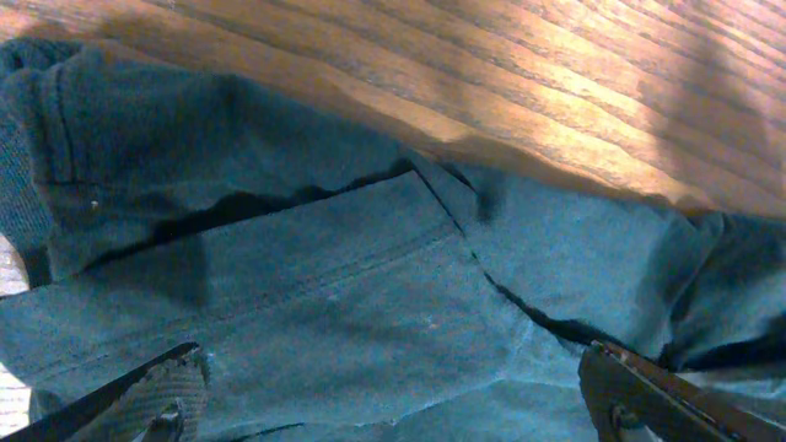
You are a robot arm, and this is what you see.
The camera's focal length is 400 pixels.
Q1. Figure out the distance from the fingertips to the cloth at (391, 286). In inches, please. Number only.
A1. 1.6

